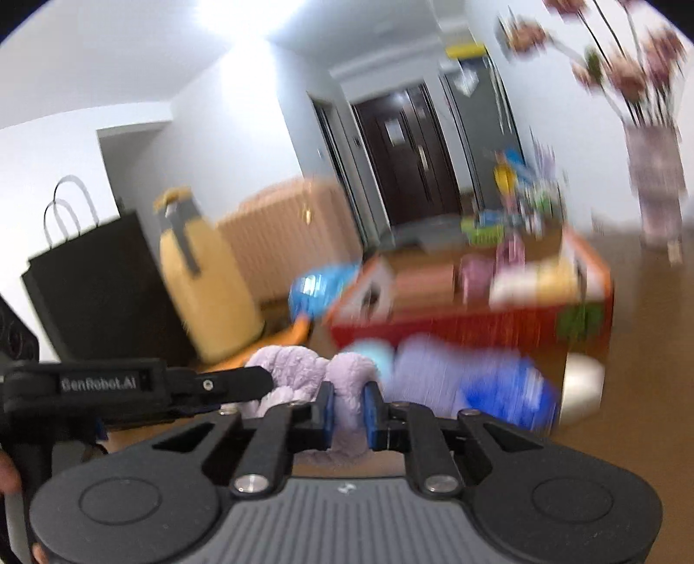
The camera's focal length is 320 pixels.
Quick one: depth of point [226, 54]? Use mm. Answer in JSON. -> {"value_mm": 2244}
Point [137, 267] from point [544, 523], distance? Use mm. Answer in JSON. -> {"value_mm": 638}
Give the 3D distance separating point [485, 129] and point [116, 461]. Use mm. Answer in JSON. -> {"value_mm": 3142}
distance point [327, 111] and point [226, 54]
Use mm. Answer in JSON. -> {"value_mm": 1571}
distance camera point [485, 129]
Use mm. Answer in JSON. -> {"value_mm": 2377}
